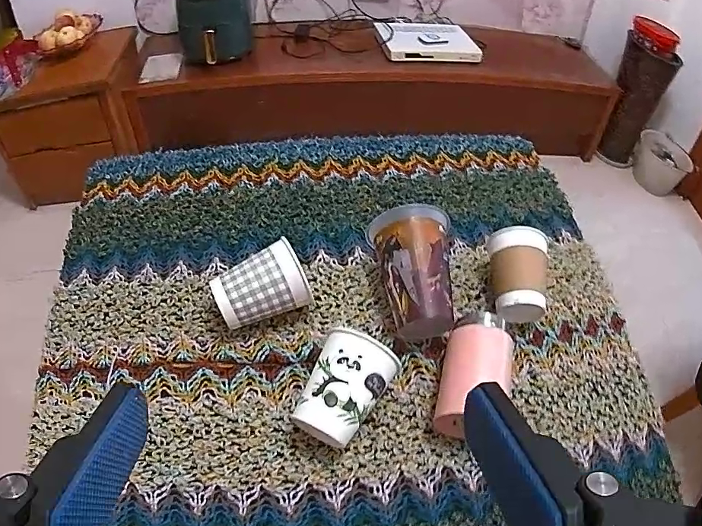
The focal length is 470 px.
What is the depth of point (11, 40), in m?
1.07
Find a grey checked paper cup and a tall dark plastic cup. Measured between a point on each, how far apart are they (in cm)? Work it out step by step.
Grey checked paper cup: pixel (260, 283), depth ≈ 42.8 cm
Tall dark plastic cup: pixel (412, 281), depth ≈ 42.5 cm
Offset across the image ≈ 14.0 cm
Depth offset = 42.8 - 42.5 = 0.3 cm
Distance = sqrt(offset across the image^2 + depth offset^2) = sqrt(14.0^2 + 0.3^2) = 14.0 cm
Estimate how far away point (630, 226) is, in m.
1.44
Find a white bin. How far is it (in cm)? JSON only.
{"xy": [662, 161], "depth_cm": 143.3}
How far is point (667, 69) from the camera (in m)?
1.24
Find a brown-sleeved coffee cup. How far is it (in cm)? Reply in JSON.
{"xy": [517, 274], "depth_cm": 43.7}
